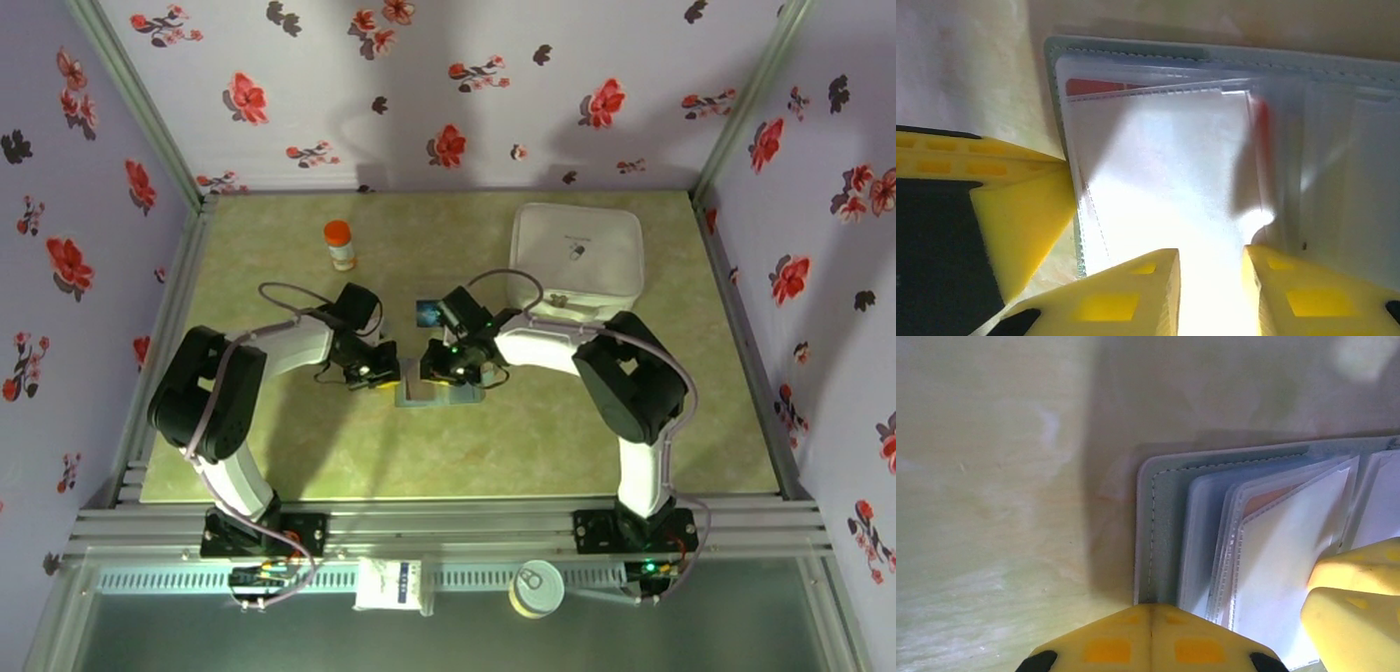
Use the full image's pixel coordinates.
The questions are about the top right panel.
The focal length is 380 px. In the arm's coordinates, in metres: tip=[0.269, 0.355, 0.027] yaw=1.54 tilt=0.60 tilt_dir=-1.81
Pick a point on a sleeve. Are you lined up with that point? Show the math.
Sleeve: pixel (1164, 163)
Spot straight below the gripper: (1220, 258)
Offset right in the image ≈ -0.015 m
Offset up in the image ≈ 0.024 m
Image right, in the arm's axes = (cos(yaw), sin(yaw)) = (cos(1.54), sin(1.54)) = (0.031, 1.000)
Image up, in the arm's axes = (-sin(yaw), cos(yaw)) = (-1.000, 0.031)
Move = offset right × image right + offset up × image up = -0.015 × (0.031, 1.000) + 0.024 × (-1.000, 0.031) = (-0.024, -0.014) m
New position = tip + move = (0.269, 0.355) + (-0.024, -0.014) = (0.245, 0.341) m
Distance to move = √((-0.024)² + (-0.014)²) = 0.028 m
Lined up (within 0.02 m)? 0.028 ≥ 0.02, so no
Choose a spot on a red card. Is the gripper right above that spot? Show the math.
Red card: pixel (1090, 87)
Spot straight below the gripper: (1220, 258)
Offset right in the image ≈ -0.035 m
Offset up in the image ≈ 0.041 m
Image right, in the arm's axes = (cos(yaw), sin(yaw)) = (cos(1.54), sin(1.54)) = (0.031, 1.000)
Image up, in the arm's axes = (-sin(yaw), cos(yaw)) = (-1.000, 0.031)
Move = offset right × image right + offset up × image up = -0.035 × (0.031, 1.000) + 0.041 × (-1.000, 0.031) = (-0.042, -0.034) m
New position = tip + move = (0.269, 0.355) + (-0.042, -0.034) = (0.227, 0.321) m
Distance to move = √((-0.042)² + (-0.034)²) = 0.054 m
Lined up (within 0.02 m)? 0.054 ≥ 0.02, so no
